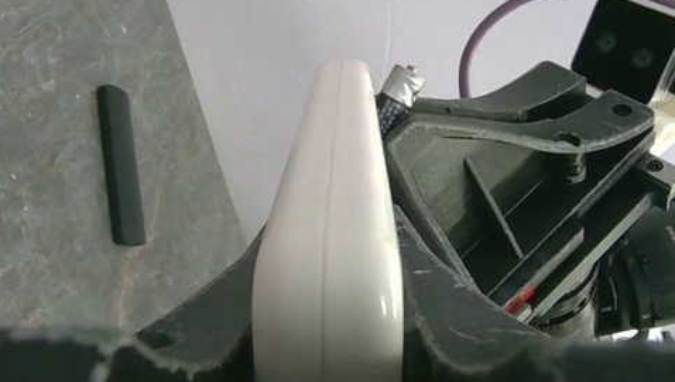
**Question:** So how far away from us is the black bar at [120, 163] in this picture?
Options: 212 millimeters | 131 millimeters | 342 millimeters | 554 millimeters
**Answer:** 554 millimeters

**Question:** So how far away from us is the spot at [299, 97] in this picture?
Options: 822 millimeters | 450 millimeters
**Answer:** 822 millimeters

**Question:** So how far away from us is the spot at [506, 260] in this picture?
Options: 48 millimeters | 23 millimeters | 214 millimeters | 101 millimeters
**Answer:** 214 millimeters

